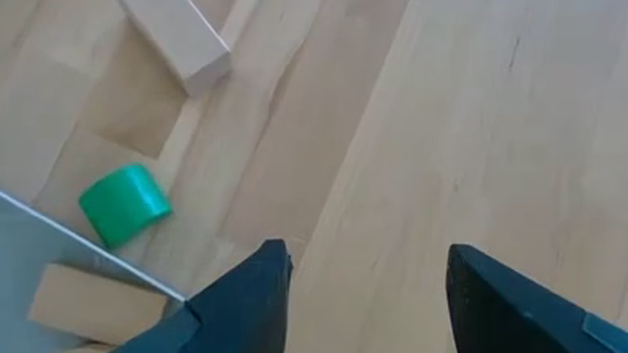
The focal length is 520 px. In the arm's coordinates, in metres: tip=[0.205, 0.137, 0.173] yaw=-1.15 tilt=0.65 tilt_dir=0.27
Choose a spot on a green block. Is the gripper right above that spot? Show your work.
Green block: pixel (122, 202)
Going straight down, the gripper lands at: (304, 307)
Gap right in the picture ≈ -0.095 m
Gap up in the picture ≈ 0.050 m
Picture right, in the arm's axes = (cos(yaw), sin(yaw)) = (cos(-1.15), sin(-1.15)) = (0.408, -0.913)
Picture up, in the arm's axes = (-sin(yaw), cos(yaw)) = (0.913, 0.408)
Move = gap right · picture right + gap up · picture up = -0.095 · (0.408, -0.913) + 0.050 · (0.913, 0.408) = (0.007, 0.107) m
New position = tip + move = (0.205, 0.137) + (0.007, 0.107) = (0.212, 0.244) m
Length of the move = √(0.007² + 0.107²) = 0.107 m
Lined up (within 0.02 m)? 0.107 ≥ 0.02, so no
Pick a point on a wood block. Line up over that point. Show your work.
Wood block: pixel (166, 16)
Going straight down, the gripper lands at: (304, 307)
Gap right in the picture ≈ -0.078 m
Gap up in the picture ≈ 0.146 m
Picture right, in the arm's axes = (cos(yaw), sin(yaw)) = (cos(-1.15), sin(-1.15)) = (0.408, -0.913)
Picture up, in the arm's axes = (-sin(yaw), cos(yaw)) = (0.913, 0.408)
Move = gap right · picture right + gap up · picture up = -0.078 · (0.408, -0.913) + 0.146 · (0.913, 0.408) = (0.101, 0.131) m
New position = tip + move = (0.205, 0.137) + (0.101, 0.131) = (0.306, 0.268) m
Length of the move = √(0.101² + 0.131²) = 0.165 m
Already lined up (within 0.02 m)? 0.165 ≥ 0.02, so no
